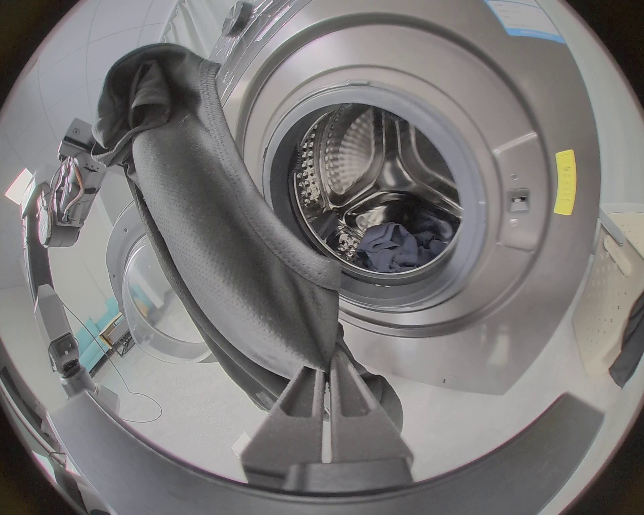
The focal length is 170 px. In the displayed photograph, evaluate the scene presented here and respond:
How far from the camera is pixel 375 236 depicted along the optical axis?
1.281 ft

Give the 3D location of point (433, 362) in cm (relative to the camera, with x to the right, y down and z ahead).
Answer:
(22.6, 21.4, 28.2)

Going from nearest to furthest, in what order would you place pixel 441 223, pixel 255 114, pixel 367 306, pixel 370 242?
pixel 255 114
pixel 367 306
pixel 370 242
pixel 441 223

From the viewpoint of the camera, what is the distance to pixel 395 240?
38.5 centimetres

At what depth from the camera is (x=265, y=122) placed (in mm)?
203

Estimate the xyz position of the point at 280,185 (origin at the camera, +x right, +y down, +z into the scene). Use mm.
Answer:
(-74, -127, 288)

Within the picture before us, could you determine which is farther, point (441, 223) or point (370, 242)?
point (441, 223)

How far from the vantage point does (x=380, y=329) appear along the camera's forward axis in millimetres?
322

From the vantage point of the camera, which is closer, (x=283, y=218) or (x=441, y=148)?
(x=441, y=148)

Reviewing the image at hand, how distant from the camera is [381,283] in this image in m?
0.335

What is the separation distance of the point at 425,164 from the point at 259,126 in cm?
36.1

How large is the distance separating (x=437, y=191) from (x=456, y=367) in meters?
0.396

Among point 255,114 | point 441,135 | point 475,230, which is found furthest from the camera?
point 255,114

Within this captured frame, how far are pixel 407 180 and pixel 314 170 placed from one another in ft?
0.909

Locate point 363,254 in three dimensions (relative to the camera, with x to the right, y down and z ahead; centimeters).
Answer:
(9.7, -0.8, 40.6)

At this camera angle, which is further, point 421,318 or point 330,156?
point 330,156

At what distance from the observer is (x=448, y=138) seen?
106 mm

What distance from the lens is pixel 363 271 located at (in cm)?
36.4

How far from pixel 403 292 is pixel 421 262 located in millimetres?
117

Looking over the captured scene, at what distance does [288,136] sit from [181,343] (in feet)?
1.705

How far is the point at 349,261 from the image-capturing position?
1.281 feet

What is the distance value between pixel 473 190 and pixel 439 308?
0.169 m

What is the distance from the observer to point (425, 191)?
37.8 centimetres
